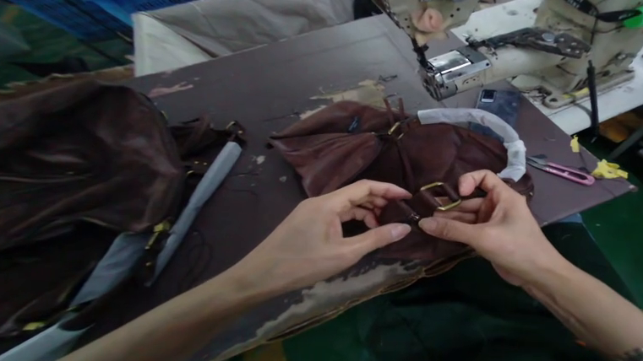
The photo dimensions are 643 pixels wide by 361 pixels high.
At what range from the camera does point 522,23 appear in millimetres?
482

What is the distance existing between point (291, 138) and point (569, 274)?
41.7cm

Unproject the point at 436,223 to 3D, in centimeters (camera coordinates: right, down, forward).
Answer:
(8.8, 5.0, 21.2)

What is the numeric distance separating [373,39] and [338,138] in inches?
18.14

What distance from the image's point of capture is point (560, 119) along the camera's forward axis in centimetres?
33.4

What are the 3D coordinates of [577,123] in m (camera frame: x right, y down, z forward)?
(0.417, -0.124, 0.321)

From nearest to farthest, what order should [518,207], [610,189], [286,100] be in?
1. [518,207]
2. [610,189]
3. [286,100]

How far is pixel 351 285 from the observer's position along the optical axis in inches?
14.65

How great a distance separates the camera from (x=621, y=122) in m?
0.69

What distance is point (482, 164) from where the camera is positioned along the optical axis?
319 millimetres

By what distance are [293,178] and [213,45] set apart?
1.06m

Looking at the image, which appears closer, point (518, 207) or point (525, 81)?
point (518, 207)

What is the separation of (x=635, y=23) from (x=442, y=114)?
310 millimetres

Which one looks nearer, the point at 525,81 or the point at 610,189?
the point at 610,189

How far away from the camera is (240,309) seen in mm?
223

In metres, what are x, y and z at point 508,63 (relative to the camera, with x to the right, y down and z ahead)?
(0.243, -0.222, 0.293)

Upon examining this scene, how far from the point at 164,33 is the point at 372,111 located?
106.6 cm

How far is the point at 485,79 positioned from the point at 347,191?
0.30 metres

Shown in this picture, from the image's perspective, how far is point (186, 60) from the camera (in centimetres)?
107.8

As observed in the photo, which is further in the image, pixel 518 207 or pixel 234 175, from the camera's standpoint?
pixel 234 175

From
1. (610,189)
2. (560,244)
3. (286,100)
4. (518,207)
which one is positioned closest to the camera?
(518,207)

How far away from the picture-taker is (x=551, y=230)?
0.41m

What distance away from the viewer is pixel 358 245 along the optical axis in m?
0.22
